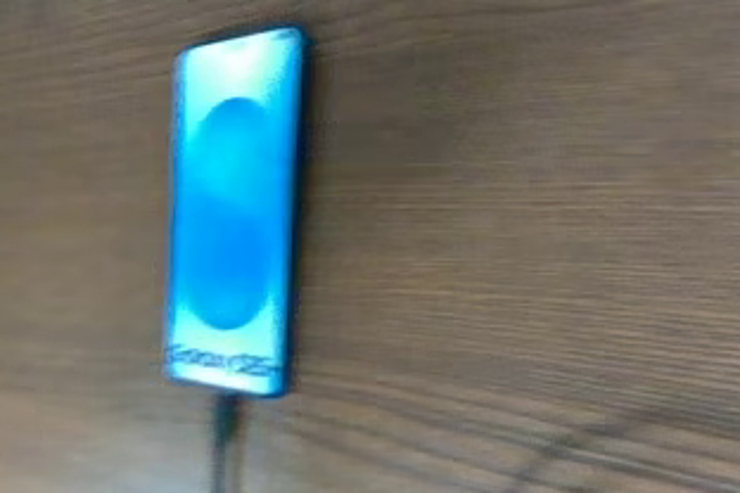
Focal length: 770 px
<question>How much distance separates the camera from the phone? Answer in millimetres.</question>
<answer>339</answer>
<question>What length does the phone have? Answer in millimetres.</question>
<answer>156</answer>
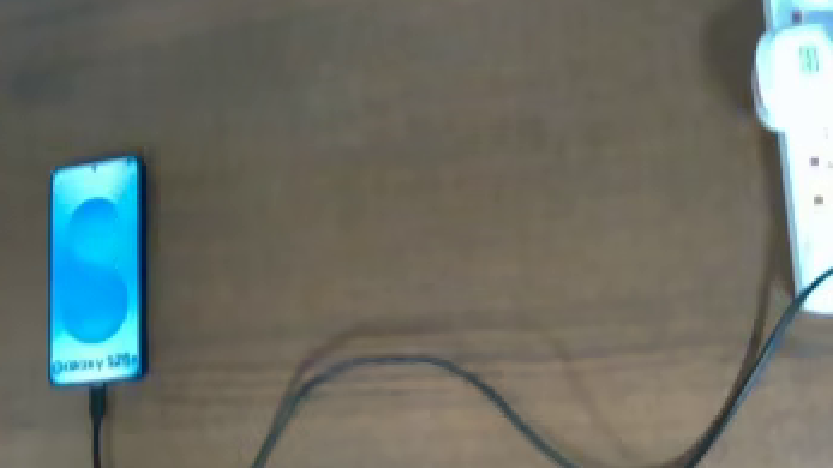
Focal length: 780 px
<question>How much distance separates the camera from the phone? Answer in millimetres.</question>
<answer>529</answer>
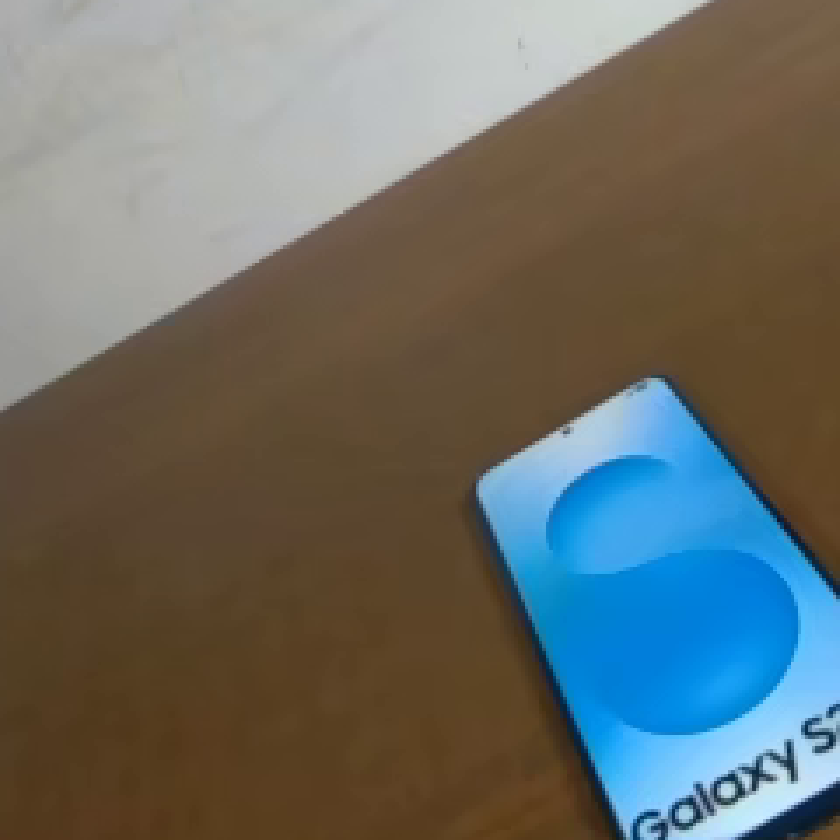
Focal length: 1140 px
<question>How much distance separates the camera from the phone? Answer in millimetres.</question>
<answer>287</answer>
